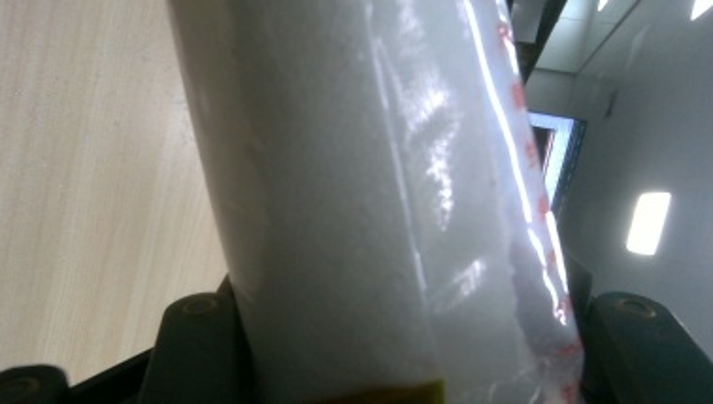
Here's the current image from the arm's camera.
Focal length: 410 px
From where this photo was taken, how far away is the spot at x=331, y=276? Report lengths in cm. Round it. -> 6 centimeters
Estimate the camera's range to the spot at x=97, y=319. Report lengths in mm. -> 224 millimeters
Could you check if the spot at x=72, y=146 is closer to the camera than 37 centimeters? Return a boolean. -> true
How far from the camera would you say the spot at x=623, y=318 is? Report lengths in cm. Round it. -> 7 centimeters
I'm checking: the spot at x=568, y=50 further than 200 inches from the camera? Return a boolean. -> false
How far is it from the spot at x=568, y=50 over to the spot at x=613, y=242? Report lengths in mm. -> 1424 millimeters
